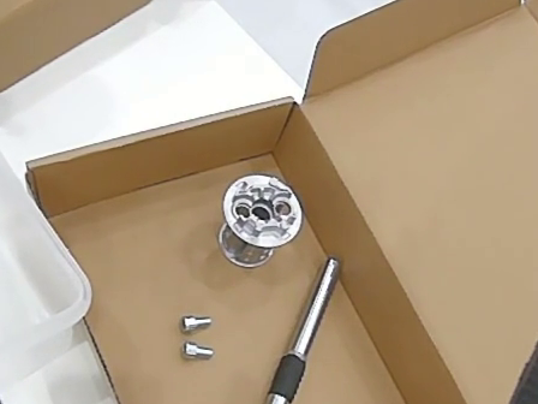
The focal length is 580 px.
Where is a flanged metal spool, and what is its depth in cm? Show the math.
Location: (262, 212)
Edges: (220, 245), (290, 189)
Size in pixels = √((290 - 220)² + (245 - 189)²) = 90 px
Physical size ≈ 6.8 cm
Depth = focal length × physical size / size in pixels = 580 × 6.8 / 90 = 43.8 cm
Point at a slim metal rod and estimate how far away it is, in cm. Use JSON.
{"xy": [288, 374], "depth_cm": 41.1}
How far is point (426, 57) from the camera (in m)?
0.46
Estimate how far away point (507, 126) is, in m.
0.45
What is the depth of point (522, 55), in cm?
45.8
